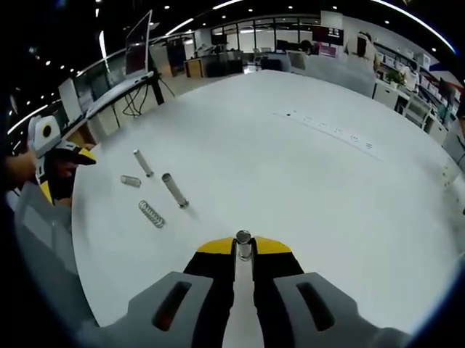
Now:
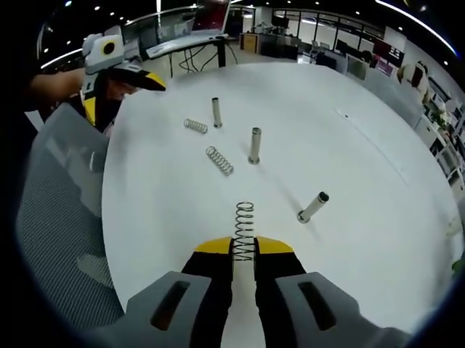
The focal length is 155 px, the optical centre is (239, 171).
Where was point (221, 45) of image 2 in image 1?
[154, 82]
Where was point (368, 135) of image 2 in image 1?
[317, 126]
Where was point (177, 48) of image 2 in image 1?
[111, 99]
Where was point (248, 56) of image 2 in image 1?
[194, 82]
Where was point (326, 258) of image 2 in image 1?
hidden
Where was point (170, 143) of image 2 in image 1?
[113, 204]
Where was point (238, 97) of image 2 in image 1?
[170, 135]
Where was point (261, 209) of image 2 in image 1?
hidden
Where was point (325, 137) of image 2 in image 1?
[263, 149]
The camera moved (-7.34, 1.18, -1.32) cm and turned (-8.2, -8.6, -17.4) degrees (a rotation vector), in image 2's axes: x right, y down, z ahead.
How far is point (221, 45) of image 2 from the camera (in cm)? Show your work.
Same point in image 1: (154, 82)
Lens distortion: too large to triangulate
Depth ≈ 52.1 cm
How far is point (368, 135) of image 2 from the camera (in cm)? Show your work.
Same point in image 1: (317, 126)
Lens distortion: too large to triangulate
Depth ≈ 29.2 cm
